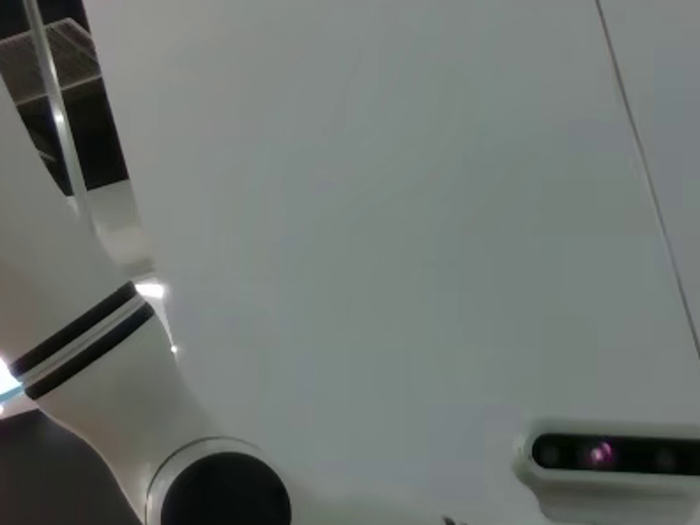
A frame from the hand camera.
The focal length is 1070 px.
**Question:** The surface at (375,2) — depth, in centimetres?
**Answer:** That's 78.0 centimetres.

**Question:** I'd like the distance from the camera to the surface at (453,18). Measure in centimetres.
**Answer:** Maybe 76.1 centimetres.

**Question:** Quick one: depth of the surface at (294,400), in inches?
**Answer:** 30.6 inches.

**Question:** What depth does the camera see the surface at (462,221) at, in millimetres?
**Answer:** Roughly 749 millimetres from the viewpoint.

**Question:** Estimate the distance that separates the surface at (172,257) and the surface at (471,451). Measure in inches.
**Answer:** 10.5 inches or so.

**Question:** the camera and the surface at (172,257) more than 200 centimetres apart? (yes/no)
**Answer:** no

